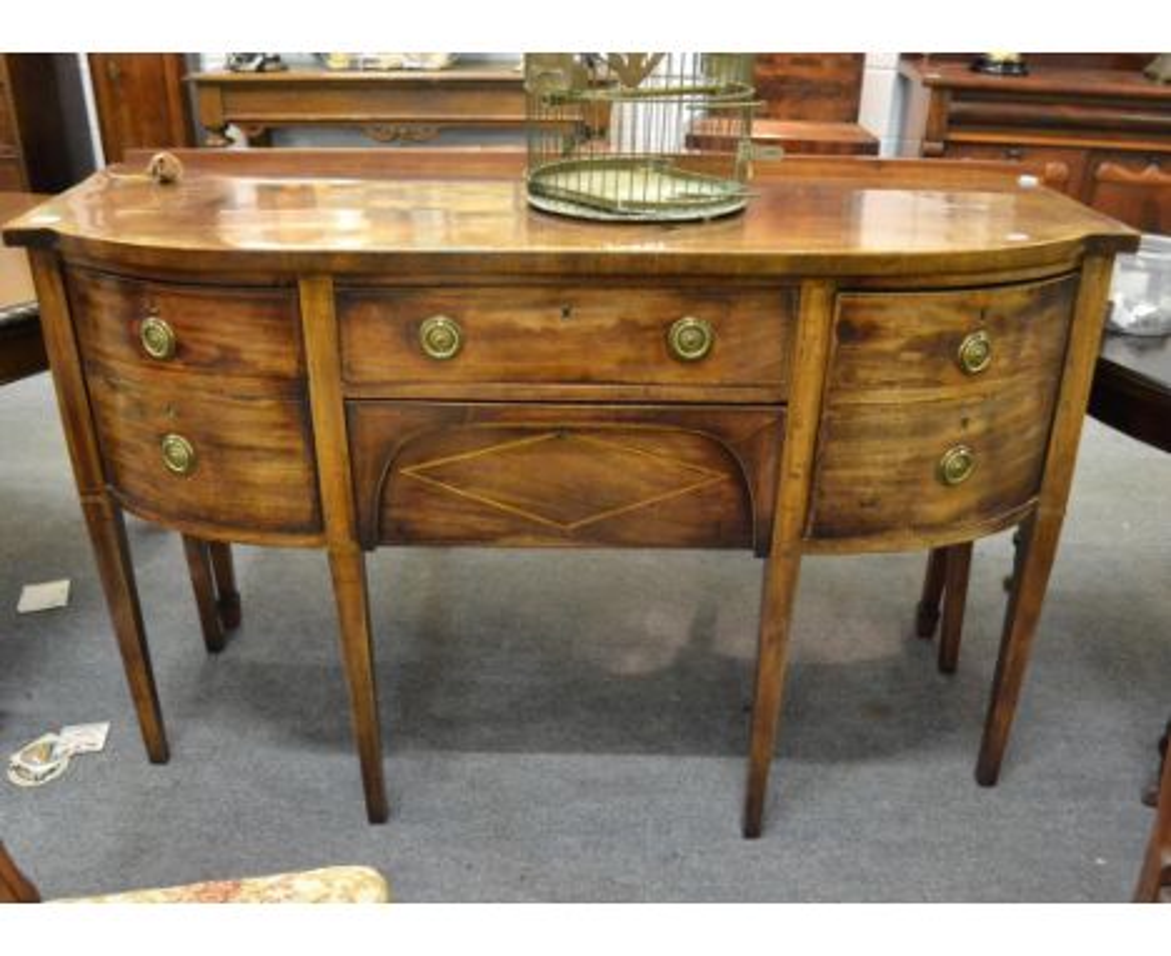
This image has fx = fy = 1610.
Please tell me how long the central drawer seen at (x=564, y=341) is. (in metres)
=> I make the central drawer seen at (x=564, y=341) about 0.65 meters.
how far away is the patterned fabric seat from the camera in this shot
(in metres)
=> Depth: 1.95 meters.
How wide does the tapered square leg seen at (x=769, y=681) measure? (in metres)
=> It's about 0.04 meters across.
How long does the wooden furniture leg seen at (x=789, y=544) measure from end to end? (in metres)
=> About 0.85 meters.
Length of the tapered square leg seen at (x=769, y=681) (longest side)? (in metres)
=> Probably 0.46 meters.
